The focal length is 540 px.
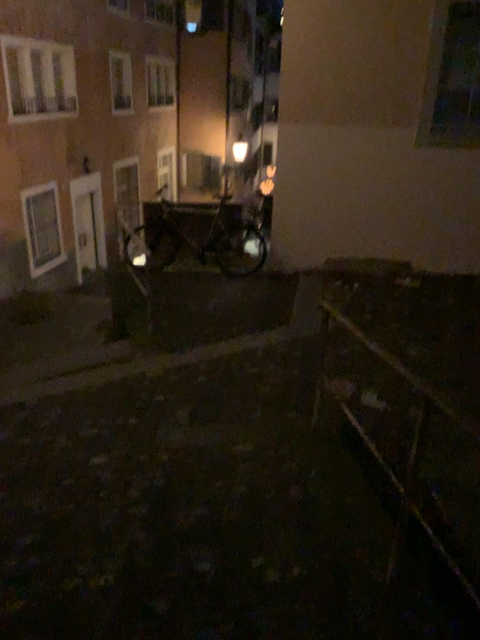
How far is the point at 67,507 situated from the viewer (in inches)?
94.5

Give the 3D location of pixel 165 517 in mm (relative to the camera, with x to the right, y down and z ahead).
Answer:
(-317, 875, 2291)

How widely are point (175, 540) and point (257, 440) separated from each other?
1025 millimetres

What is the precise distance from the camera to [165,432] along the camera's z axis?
10.6ft

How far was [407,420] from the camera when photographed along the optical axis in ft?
11.9

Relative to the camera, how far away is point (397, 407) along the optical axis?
3.75 meters

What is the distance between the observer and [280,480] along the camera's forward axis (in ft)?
8.44

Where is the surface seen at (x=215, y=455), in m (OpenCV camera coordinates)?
(-0.13, 0.76, 2.88)

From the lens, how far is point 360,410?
379 centimetres

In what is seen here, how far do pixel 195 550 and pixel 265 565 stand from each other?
0.93 ft

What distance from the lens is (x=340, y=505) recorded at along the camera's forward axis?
2.36m

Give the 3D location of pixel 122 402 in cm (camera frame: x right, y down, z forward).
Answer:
(-81, 62, 371)

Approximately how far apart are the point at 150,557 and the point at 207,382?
2076mm

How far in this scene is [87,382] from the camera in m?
4.11

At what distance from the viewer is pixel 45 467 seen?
2.80 metres

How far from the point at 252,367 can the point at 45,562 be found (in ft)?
8.19
